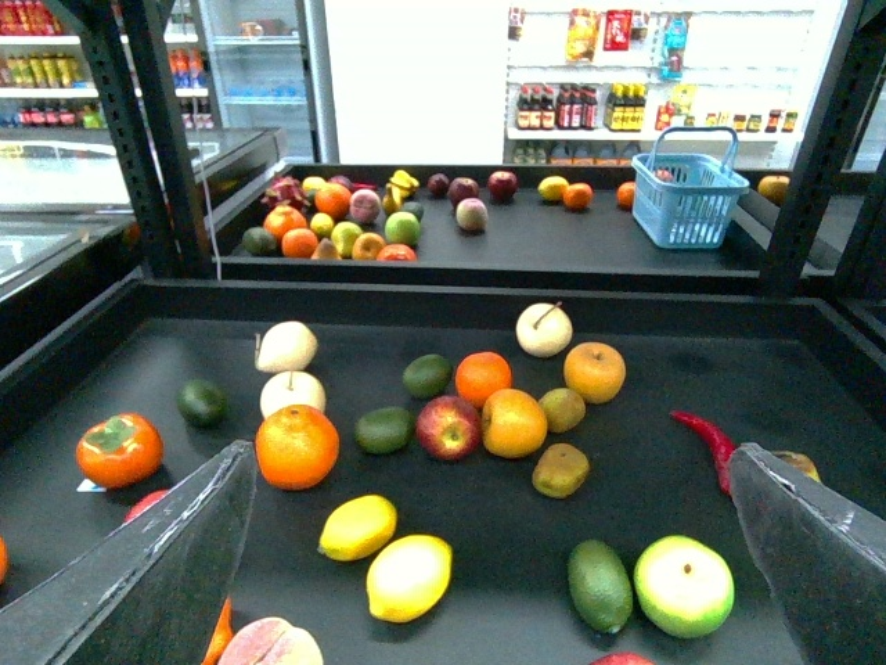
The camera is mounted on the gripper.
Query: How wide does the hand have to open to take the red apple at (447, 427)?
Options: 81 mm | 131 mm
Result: 81 mm
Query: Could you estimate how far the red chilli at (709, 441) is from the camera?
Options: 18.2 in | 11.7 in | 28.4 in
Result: 28.4 in
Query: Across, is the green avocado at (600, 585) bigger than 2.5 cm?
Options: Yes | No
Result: Yes
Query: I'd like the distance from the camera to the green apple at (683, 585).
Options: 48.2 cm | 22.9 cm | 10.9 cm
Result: 48.2 cm
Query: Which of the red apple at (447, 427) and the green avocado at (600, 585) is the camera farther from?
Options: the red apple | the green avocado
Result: the red apple
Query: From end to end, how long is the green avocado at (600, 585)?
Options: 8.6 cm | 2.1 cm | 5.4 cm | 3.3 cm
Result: 8.6 cm
